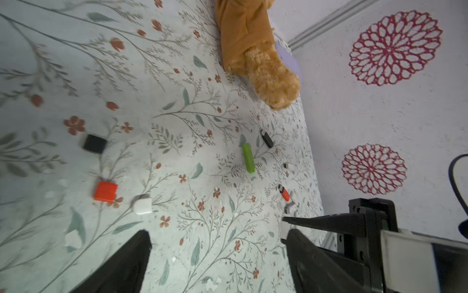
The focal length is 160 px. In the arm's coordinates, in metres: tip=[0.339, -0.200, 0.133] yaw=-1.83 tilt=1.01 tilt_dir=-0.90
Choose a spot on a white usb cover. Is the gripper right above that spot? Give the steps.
White usb cover: at (142, 205)
Going straight down, the gripper lands at: (142, 217)
Error right in the picture ≈ -0.004 m
Error up in the picture ≈ 0.012 m
Picture right, in the arm's axes = (cos(yaw), sin(yaw)) = (cos(-1.83), sin(-1.83)) = (-0.256, -0.967)
Picture up, in the arm's axes = (-sin(yaw), cos(yaw)) = (0.967, -0.256)
Move = error right · picture right + error up · picture up = -0.004 · (-0.256, -0.967) + 0.012 · (0.967, -0.256) = (0.013, 0.001) m
Goal = tip + move = (0.339, -0.200) + (0.013, 0.001) = (0.352, -0.199) m
Length of the move = √(0.013² + 0.001²) = 0.013 m
Lined up (within 0.02 m)? 0.013 < 0.02, so yes
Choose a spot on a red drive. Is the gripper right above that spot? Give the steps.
Red drive: at (283, 191)
Going straight down, the gripper lands at: (142, 217)
Error right in the picture ≈ 0.350 m
Error up in the picture ≈ 0.031 m
Picture right, in the arm's axes = (cos(yaw), sin(yaw)) = (cos(-1.83), sin(-1.83)) = (-0.256, -0.967)
Picture up, in the arm's axes = (-sin(yaw), cos(yaw)) = (0.967, -0.256)
Move = error right · picture right + error up · picture up = 0.350 · (-0.256, -0.967) + 0.031 · (0.967, -0.256) = (-0.060, -0.346) m
Goal = tip + move = (0.339, -0.200) + (-0.060, -0.346) = (0.279, -0.546) m
Length of the move = √((-0.060)² + (-0.346)²) = 0.351 m
Lined up (within 0.02 m)? 0.351 ≥ 0.02, so no
